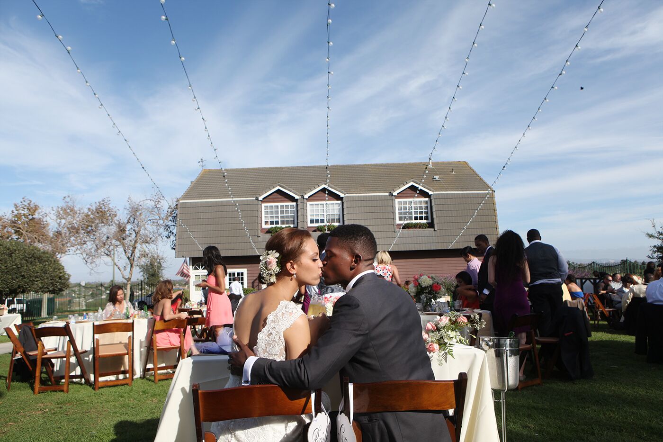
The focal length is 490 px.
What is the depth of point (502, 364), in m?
3.379
